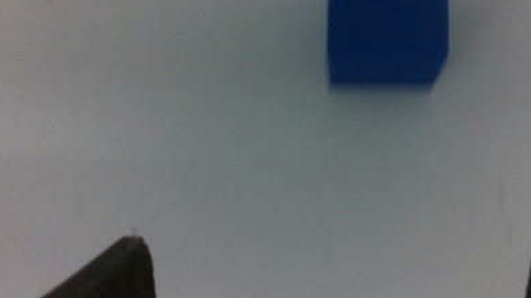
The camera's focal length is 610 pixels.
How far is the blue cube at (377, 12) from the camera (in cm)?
24.7
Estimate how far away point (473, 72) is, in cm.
29.7
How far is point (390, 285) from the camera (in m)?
0.280
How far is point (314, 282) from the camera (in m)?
0.283
